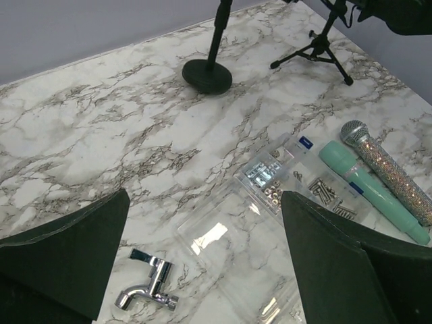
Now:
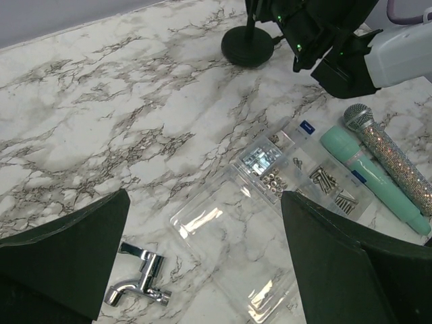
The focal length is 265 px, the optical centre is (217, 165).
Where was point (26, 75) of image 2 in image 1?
[49, 99]
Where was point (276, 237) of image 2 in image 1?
[278, 246]
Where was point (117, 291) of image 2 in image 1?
[127, 296]
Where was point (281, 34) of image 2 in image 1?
[280, 58]
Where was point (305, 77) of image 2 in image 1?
[303, 96]
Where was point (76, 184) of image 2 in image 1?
[91, 196]
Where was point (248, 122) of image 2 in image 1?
[251, 139]
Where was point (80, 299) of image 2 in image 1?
on the gripper
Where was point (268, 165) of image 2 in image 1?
[270, 178]
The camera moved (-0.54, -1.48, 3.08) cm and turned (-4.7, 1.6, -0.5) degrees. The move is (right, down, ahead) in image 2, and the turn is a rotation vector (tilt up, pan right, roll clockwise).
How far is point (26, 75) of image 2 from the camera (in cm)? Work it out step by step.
Match in image 1: (49, 99)
Lens distortion: small
With the camera's turn undone = (49, 99) rotated by (4.7, -1.6, 0.5) degrees = (35, 72)
Parallax in x = 35 - 26 = 9 px, too small to triangulate
Depth by eye ≈ 46.9 cm
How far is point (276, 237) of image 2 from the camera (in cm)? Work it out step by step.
Match in image 1: (278, 246)
Lens distortion: small
With the camera's turn undone = (278, 246) rotated by (4.7, -1.6, 0.5) degrees = (268, 223)
Parallax in y = 223 - 237 = -14 px
Pixels from centre = 223 - 165 = 58 px
Depth = (focal length · move down - pixels from centre · move ahead) / parallax = (265 · (-1.48) - 58 · 3.08) / (-14) = (-392.2 - 178.64) / (-14) = -570.84 / (-14) = 40.8 cm
